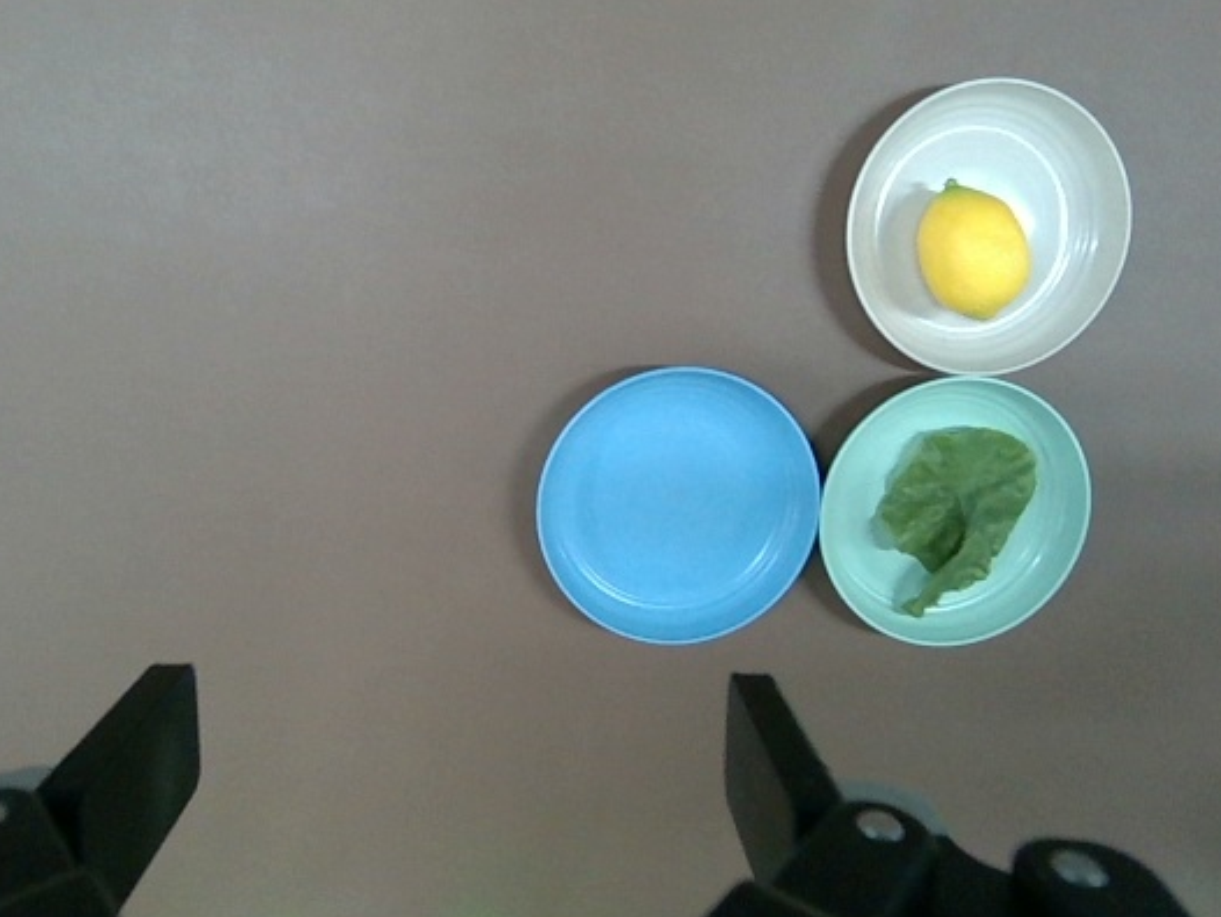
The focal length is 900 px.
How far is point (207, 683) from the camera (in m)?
0.646
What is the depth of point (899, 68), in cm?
60.4
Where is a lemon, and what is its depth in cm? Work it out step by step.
Location: (971, 254)
Opposite edges: (917, 229), (1030, 278)
Size in the image = √((1030 − 917)² + (278 − 229)²) = 123 px
Physical size ≈ 7.6 cm
Distance = focal length × physical size ÷ size in the image = 900 × 7.6 ÷ 123 = 55.6 cm
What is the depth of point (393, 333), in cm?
61.4
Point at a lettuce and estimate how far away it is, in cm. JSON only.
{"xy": [957, 507], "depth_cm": 64.4}
